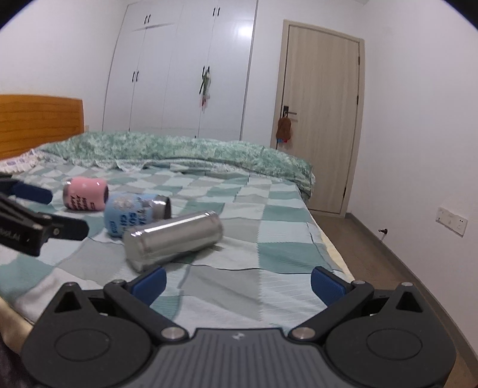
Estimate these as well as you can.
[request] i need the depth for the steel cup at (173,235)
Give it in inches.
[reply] 11.4 in
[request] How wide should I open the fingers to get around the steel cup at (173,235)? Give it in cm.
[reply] 5.3 cm
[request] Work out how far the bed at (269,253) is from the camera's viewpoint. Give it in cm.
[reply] 33.4 cm
